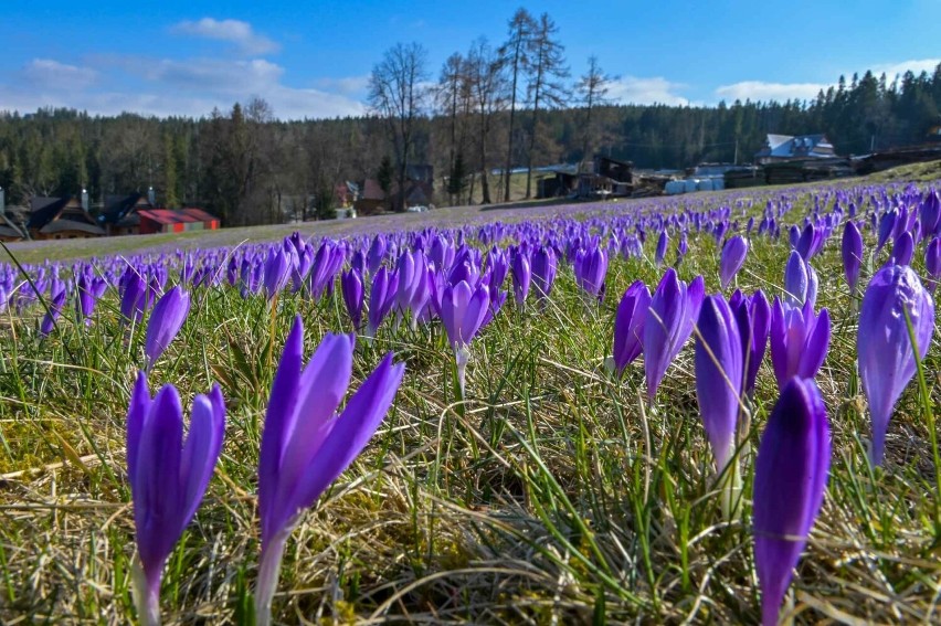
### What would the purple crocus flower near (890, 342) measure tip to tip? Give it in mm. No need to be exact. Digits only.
43

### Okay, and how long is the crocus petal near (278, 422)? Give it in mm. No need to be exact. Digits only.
48

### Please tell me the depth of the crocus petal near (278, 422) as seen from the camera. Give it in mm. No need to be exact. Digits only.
203

